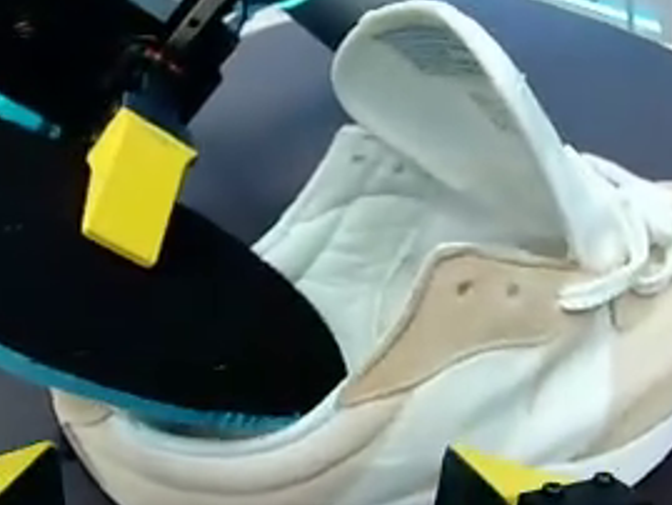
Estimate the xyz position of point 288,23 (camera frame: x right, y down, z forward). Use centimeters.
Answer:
(-7.5, -41.1, 88.7)

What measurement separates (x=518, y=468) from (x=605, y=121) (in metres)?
0.370

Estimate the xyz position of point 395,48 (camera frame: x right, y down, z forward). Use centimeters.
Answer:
(1.6, -5.2, 12.8)

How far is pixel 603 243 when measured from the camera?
131 millimetres

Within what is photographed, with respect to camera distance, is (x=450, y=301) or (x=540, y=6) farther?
(x=540, y=6)

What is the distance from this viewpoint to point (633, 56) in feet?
1.542

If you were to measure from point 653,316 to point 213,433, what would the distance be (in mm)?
141

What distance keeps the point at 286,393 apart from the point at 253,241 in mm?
227

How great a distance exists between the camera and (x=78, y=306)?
0.103 meters

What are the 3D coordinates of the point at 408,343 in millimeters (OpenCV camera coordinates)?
(17, 20, 118)

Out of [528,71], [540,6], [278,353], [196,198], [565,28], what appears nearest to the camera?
[278,353]

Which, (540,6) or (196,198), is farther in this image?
(540,6)

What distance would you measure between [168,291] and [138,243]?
0.046 feet

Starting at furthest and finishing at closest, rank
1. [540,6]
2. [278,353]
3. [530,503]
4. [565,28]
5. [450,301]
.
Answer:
[540,6], [565,28], [278,353], [450,301], [530,503]

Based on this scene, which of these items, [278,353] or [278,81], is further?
[278,81]

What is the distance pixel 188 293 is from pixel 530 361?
0.297ft

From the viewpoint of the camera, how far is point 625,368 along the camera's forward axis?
0.149m

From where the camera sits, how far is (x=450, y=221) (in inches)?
7.04

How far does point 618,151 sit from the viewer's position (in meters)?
0.342

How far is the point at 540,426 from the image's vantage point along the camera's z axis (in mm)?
143

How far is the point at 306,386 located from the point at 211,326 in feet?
0.101

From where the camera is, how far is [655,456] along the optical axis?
162 millimetres

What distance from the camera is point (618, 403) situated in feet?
0.489
